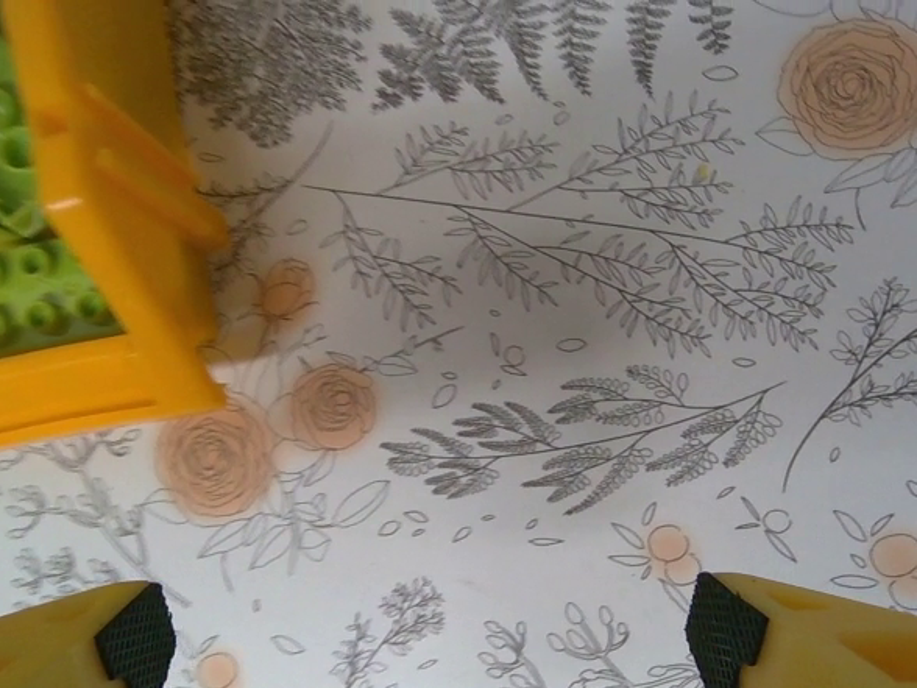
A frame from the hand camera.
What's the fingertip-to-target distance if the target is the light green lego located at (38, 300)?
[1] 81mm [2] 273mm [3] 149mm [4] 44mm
3

